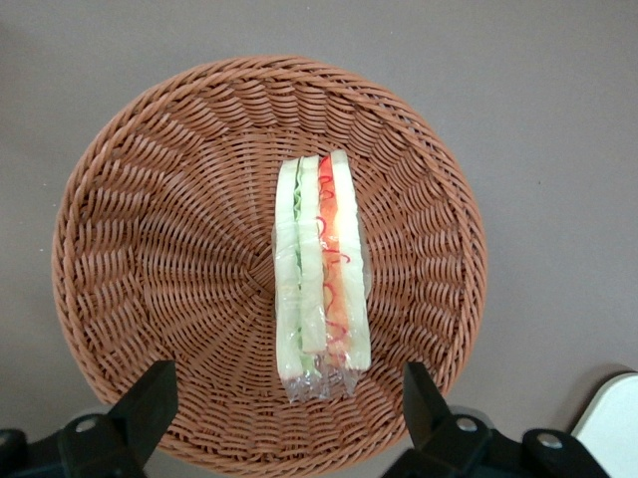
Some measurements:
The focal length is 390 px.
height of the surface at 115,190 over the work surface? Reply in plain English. Its height is 3.4 cm.
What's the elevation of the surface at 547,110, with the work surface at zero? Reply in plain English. Its height is 0.0 cm.
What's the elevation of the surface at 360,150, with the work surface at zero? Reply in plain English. It's 1.7 cm up.
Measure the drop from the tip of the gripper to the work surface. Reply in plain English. The tips are 15.3 cm up.
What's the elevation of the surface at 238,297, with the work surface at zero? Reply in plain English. It's 1.5 cm up.
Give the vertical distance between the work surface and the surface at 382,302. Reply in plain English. It's 1.6 cm up.
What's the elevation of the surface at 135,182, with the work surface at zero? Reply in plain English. It's 2.7 cm up.
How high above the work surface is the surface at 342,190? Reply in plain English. Its height is 6.4 cm.
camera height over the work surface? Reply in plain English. It's 30.8 cm up.
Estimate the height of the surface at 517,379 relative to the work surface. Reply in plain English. Its height is 0.0 cm.
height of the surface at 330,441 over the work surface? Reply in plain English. It's 4.4 cm up.
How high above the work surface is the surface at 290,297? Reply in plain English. Its height is 11.2 cm.
